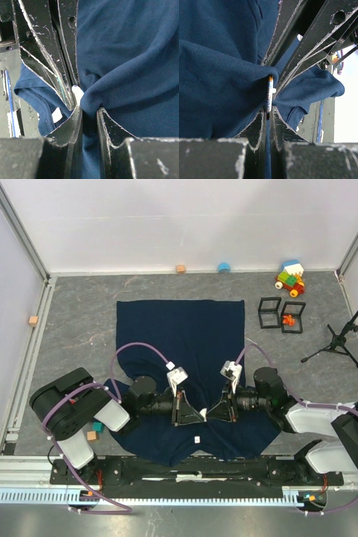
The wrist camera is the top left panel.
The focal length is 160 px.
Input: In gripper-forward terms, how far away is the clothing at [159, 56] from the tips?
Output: About 5.2 centimeters.
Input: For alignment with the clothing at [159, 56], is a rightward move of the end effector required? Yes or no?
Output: Yes.
